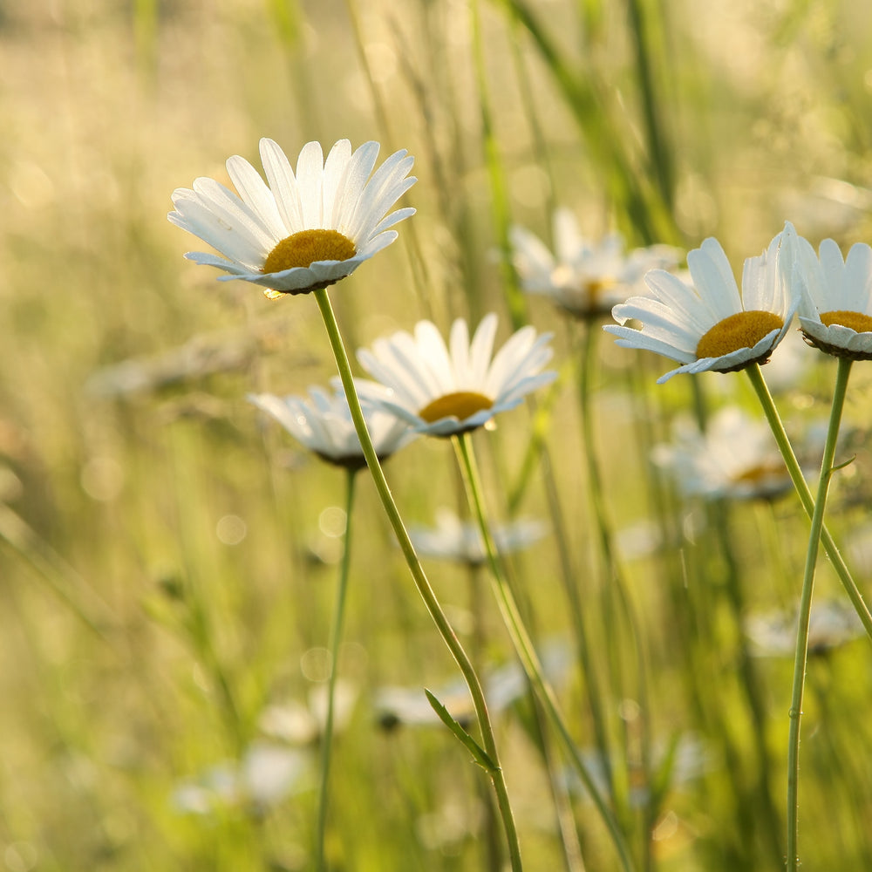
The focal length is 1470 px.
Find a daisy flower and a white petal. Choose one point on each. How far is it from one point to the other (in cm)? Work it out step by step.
Daisy flower: pixel (296, 215), depth ≈ 26.6 cm
White petal: pixel (282, 186), depth ≈ 26.5 cm
Gap in the image plane ≈ 0.6 cm
Depth gap = 26.6 − 26.5 = 0.1 cm
Total distance = √(gap in the image plane² + depth gap²) = √(0.6² + 0.1²) = 0.6 cm
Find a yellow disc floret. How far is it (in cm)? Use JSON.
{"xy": [309, 249], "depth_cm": 25.3}
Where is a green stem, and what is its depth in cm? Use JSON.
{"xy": [613, 559], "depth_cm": 36.5}
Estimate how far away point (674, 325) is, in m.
0.253
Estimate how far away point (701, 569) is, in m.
0.454
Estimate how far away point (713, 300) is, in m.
0.255
